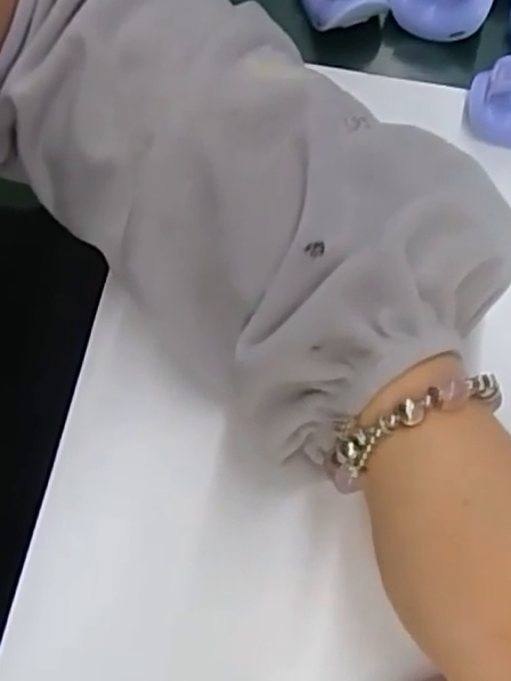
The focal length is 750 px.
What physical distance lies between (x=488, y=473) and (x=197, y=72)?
144 millimetres

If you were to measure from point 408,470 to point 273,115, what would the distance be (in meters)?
0.109

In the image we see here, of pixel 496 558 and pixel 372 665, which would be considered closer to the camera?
pixel 496 558

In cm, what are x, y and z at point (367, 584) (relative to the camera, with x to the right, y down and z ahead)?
(3.7, 8.1, 24.9)

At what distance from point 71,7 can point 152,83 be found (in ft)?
0.118

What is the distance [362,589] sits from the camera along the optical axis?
9.79 inches

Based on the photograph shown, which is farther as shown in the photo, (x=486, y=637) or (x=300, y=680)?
(x=300, y=680)

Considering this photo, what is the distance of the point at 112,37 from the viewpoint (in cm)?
23.4

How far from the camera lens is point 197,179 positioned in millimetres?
225

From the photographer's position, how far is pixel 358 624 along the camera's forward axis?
24.6cm

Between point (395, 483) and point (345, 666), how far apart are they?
8.0 cm

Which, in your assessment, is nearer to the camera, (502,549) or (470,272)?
(502,549)

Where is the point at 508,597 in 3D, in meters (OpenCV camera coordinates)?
(0.061, 0.062, 0.179)

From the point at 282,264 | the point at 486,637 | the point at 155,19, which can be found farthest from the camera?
the point at 155,19

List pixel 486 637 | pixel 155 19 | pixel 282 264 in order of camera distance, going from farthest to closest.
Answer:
1. pixel 155 19
2. pixel 282 264
3. pixel 486 637

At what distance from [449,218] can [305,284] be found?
47mm

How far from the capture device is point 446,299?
0.720 feet

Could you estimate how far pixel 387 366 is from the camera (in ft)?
0.688

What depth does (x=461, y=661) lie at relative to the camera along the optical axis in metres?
0.183

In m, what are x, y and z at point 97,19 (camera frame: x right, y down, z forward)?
(-0.050, -0.100, 0.233)

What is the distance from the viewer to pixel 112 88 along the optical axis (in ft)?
0.774

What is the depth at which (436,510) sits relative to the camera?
19.2cm

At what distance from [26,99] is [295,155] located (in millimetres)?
94
